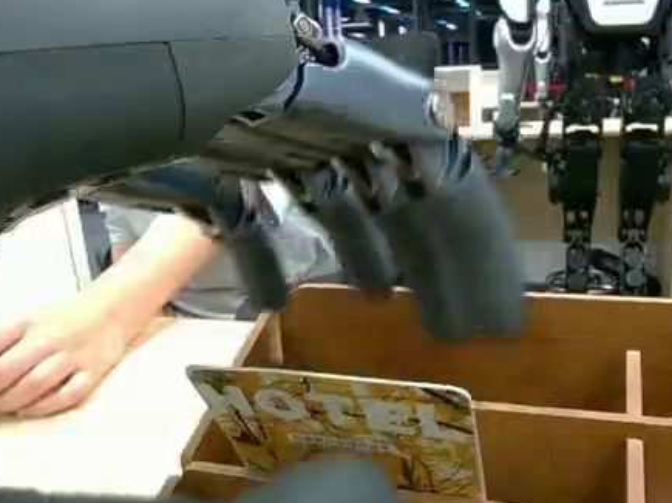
Q1. Is point (271, 445) further away from the camera than point (513, 352)? Yes or no?
A1. No.

Q2. Is point (603, 318) further away from the camera than the yellow autumn-print hotel card seen at (348, 429)? Yes or no?
A2. Yes.

Q3. Is point (461, 500) further away from the camera than point (654, 321)? Yes or no?
A3. No.

Q4. Is point (467, 463) further away from the camera than point (521, 91)? Yes or no?
A4. No.

